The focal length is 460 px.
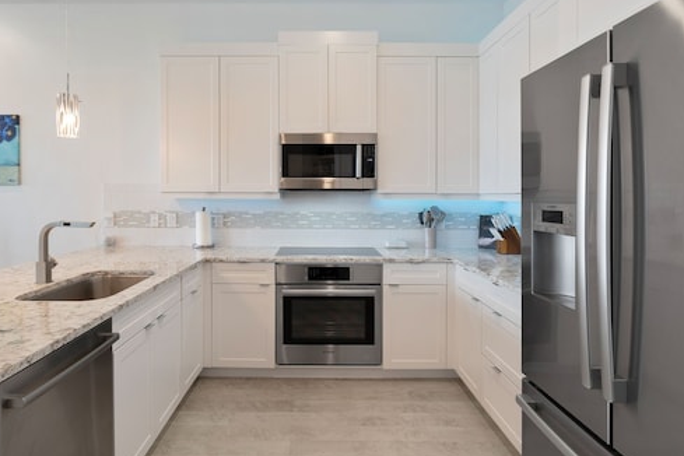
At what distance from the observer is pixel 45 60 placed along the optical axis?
384 centimetres

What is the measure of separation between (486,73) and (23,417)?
3176 millimetres

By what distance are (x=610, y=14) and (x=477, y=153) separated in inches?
85.9

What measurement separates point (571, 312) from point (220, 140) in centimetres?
289

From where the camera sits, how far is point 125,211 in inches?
153

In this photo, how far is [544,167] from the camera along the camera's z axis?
4.40 ft

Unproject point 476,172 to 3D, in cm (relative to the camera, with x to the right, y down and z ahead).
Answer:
(103, -43, 348)

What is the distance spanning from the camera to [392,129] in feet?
11.4

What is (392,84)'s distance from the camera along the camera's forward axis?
3.45 meters

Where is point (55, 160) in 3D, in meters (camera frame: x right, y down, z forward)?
(-2.38, -0.57, 3.90)

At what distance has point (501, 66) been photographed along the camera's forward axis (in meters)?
2.94

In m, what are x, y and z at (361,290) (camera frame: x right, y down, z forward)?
(0.14, 0.43, 3.28)

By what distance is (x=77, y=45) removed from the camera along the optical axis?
382 cm

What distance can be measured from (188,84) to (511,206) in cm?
267

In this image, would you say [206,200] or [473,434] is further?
[206,200]

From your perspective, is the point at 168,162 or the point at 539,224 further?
the point at 168,162

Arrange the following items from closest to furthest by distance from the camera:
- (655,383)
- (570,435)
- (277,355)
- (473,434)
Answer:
(655,383)
(570,435)
(473,434)
(277,355)

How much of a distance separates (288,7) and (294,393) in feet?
9.79

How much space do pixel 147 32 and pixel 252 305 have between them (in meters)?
2.42

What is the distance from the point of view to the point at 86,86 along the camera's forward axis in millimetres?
3841

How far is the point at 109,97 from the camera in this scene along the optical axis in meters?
3.84

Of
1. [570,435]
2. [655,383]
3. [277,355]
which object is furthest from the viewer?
[277,355]

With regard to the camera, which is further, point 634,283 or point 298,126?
point 298,126
